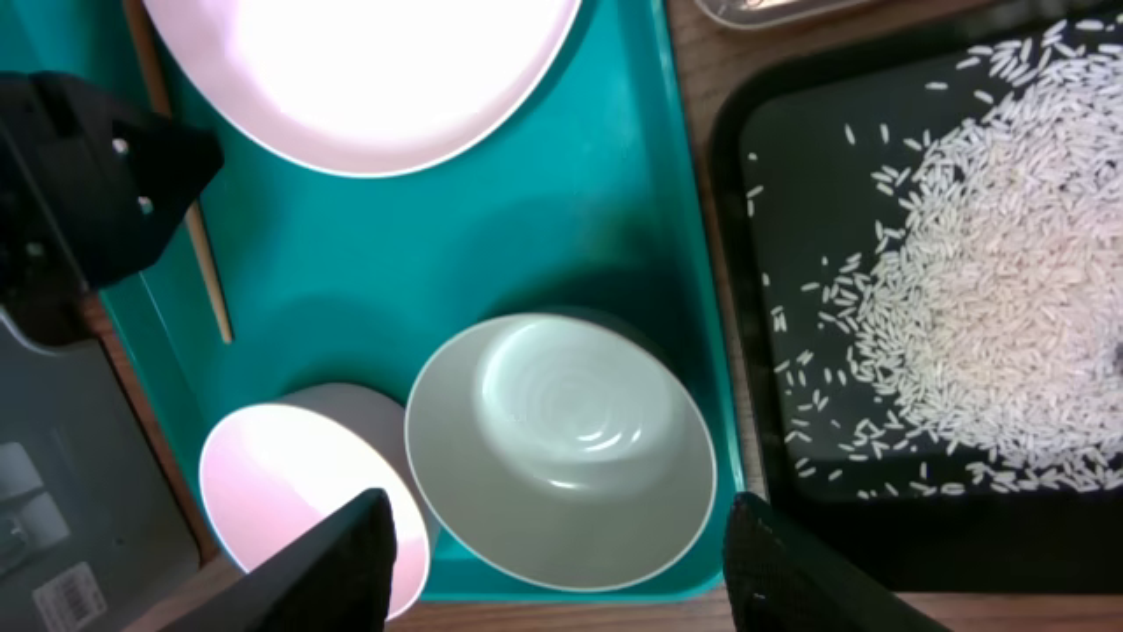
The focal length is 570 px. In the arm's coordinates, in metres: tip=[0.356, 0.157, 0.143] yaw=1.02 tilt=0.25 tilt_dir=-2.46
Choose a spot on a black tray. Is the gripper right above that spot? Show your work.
Black tray: at (985, 541)
Going straight down, the gripper lands at: (644, 280)
Offset right in the image ≈ 0.143 m
Offset up in the image ≈ -0.097 m
Image right, in the arm's axes = (cos(yaw), sin(yaw)) = (cos(1.02), sin(1.02)) = (0.523, 0.852)
Image up, in the arm's axes = (-sin(yaw), cos(yaw)) = (-0.852, 0.523)
Move = offset right * image right + offset up * image up = 0.143 * (0.523, 0.852) + (-0.097) * (-0.852, 0.523) = (0.157, 0.071) m
Target = tip + move = (0.356, 0.157) + (0.157, 0.071) = (0.513, 0.228) m
Distance to move = sqrt(0.157^2 + 0.071^2) = 0.172 m
Lined up (within 0.02 m)? 0.172 >= 0.02, so no
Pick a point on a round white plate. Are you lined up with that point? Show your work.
Round white plate: at (369, 85)
Going straight down, the gripper lands at: (644, 280)
Offset right in the image ≈ -0.113 m
Offset up in the image ≈ 0.074 m
Image right, in the arm's axes = (cos(yaw), sin(yaw)) = (cos(1.02), sin(1.02)) = (0.523, 0.852)
Image up, in the arm's axes = (-sin(yaw), cos(yaw)) = (-0.852, 0.523)
Move = offset right * image right + offset up * image up = -0.113 * (0.523, 0.852) + 0.074 * (-0.852, 0.523) = (-0.122, -0.058) m
Target = tip + move = (0.356, 0.157) + (-0.122, -0.058) = (0.234, 0.099) m
Distance to move = sqrt((-0.122)^2 + (-0.058)^2) = 0.135 m
Lined up (within 0.02 m)? 0.135 >= 0.02, so no
